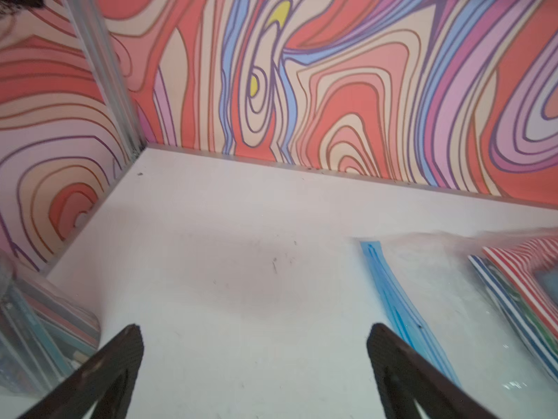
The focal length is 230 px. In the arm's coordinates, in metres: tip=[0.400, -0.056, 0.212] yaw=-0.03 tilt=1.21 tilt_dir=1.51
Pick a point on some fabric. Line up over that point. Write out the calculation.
Fabric: pixel (515, 313)
Going straight down, the gripper lands at: (237, 397)
Gap right in the image ≈ 0.340 m
Gap up in the image ≈ 0.076 m
Image right, in the arm's axes = (cos(yaw), sin(yaw)) = (cos(-0.03), sin(-0.03)) = (1.000, -0.030)
Image up, in the arm's axes = (-sin(yaw), cos(yaw)) = (0.030, 1.000)
Move = gap right · image right + gap up · image up = 0.340 · (1.000, -0.030) + 0.076 · (0.030, 1.000) = (0.342, 0.066) m
New position = tip + move = (0.400, -0.056) + (0.342, 0.066) = (0.742, 0.010) m
Distance to move = √(0.342² + 0.066²) = 0.348 m
Lined up before the move (within 0.02 m)? 0.348 ≥ 0.02, so no
